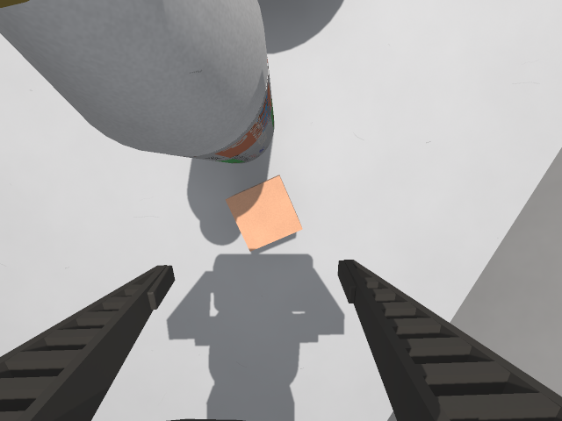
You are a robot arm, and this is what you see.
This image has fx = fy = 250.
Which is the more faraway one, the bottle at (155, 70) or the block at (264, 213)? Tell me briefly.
The block, I'd say.
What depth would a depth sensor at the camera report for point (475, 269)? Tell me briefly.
The depth is 20.2 centimeters.
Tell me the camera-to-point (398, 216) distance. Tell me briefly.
19.5 centimeters from the camera.
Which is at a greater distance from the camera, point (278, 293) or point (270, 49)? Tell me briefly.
Point (278, 293) lies farther out.
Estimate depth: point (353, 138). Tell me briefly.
Point (353, 138) sits about 18.5 centimeters away.
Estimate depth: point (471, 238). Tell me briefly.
19.8 centimeters.
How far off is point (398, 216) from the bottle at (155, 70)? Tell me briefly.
It comes to 18.9 centimeters.
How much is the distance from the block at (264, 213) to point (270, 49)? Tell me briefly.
They're about 11.5 centimeters apart.
